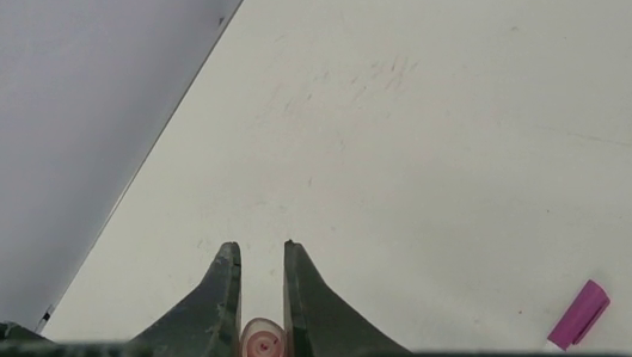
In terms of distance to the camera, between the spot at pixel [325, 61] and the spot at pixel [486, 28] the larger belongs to the spot at pixel [325, 61].
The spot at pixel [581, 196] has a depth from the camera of 13.2 in.
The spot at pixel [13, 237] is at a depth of 23.6 in.
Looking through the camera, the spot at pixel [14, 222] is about 23.5 in away.
